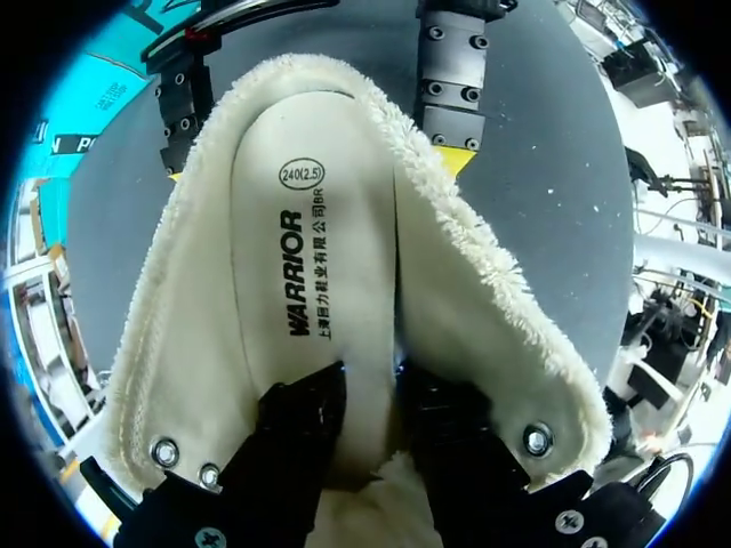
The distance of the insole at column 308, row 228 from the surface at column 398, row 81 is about 8.7cm.
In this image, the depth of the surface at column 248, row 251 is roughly 8.5cm.
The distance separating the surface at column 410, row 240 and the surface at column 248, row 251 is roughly 6.1cm.
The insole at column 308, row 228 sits 8.4cm from the camera.
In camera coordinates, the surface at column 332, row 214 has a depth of 8.3cm.
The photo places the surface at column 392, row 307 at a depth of 9.2cm.
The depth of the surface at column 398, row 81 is 8.9cm.
